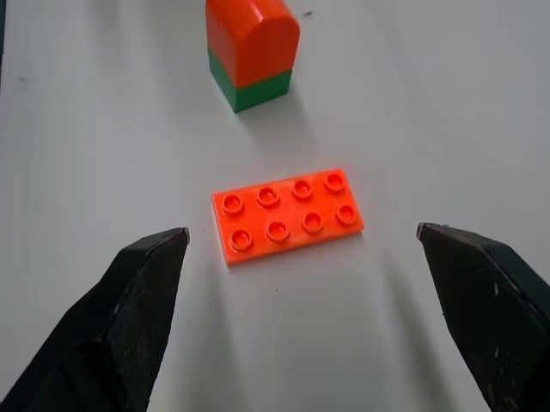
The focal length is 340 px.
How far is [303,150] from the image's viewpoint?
173 millimetres

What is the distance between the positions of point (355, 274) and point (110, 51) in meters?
0.172

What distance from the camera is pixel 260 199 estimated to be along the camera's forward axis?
153 mm

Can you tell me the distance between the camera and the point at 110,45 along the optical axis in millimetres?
184

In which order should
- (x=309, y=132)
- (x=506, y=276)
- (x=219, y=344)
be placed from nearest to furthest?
(x=506, y=276) → (x=219, y=344) → (x=309, y=132)

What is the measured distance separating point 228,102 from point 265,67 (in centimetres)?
3.2

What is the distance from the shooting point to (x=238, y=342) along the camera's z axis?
0.138m

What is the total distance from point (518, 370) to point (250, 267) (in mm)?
103

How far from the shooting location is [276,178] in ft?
0.545

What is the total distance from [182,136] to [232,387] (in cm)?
11.6

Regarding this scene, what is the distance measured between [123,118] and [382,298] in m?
0.152

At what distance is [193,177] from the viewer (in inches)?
6.36

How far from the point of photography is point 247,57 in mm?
146

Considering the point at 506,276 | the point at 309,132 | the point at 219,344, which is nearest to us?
the point at 506,276

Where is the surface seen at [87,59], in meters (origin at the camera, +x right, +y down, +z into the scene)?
(-0.098, -0.078, 0.179)

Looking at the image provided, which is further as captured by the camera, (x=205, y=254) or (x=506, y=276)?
(x=205, y=254)

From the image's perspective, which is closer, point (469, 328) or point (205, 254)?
point (469, 328)

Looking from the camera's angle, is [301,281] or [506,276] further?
[301,281]

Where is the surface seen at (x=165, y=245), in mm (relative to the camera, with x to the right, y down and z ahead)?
(-26, 10, 83)

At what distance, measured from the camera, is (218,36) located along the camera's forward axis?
0.149m

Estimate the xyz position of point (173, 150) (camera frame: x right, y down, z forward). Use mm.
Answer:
(-48, -27, 165)

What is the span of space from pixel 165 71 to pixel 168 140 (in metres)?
0.043

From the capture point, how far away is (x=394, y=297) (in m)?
0.152
